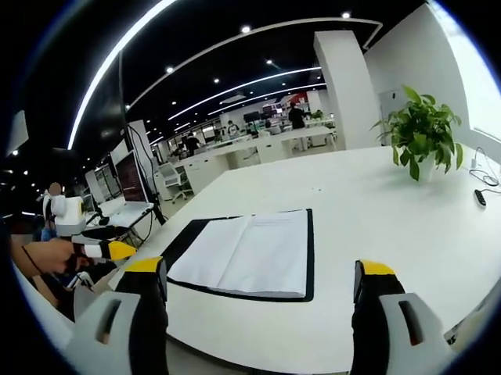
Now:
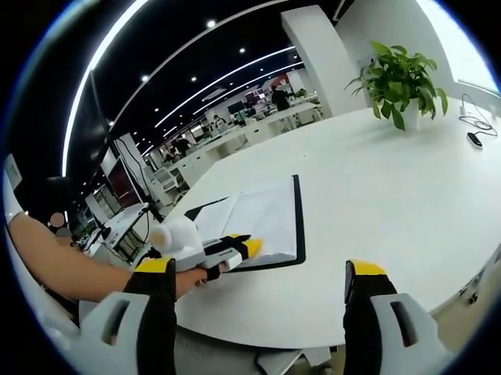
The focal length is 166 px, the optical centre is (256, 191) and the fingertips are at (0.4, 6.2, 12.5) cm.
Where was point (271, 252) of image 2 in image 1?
[282, 288]
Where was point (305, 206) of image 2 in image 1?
[316, 244]
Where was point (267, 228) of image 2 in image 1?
[278, 262]
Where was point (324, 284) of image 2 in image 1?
[327, 322]
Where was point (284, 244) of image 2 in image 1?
[295, 281]
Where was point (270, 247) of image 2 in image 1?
[280, 283]
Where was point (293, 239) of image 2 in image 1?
[304, 277]
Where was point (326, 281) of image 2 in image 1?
[330, 320]
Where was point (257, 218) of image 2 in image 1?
[269, 249]
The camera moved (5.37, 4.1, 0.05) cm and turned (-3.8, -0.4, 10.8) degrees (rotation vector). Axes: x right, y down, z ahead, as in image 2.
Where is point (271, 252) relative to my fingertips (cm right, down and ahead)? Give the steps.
Same point in image 1: (282, 288)
Lens distortion: too large to triangulate
Depth by eye ≈ 27.8 cm
Right of the camera ≈ 2.5 cm
Down from the camera ≈ 10.7 cm
From the fingertips = (right, down, depth) − fingertips = (2.5, 10.7, 27.8) − (0.4, 6.2, 12.5) = (2.1, 4.5, 15.3) cm
Between the fingers? no
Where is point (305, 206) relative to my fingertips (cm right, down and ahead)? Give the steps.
Same point in image 1: (316, 244)
Lens distortion: too large to triangulate
Depth by eye ≈ 36.6 cm
Right of the camera ≈ 11.1 cm
Down from the camera ≈ 3.4 cm
From the fingertips = (right, down, depth) − fingertips = (11.1, 3.4, 36.6) − (0.4, 6.2, 12.5) = (10.7, -2.8, 24.1) cm
Between the fingers? no
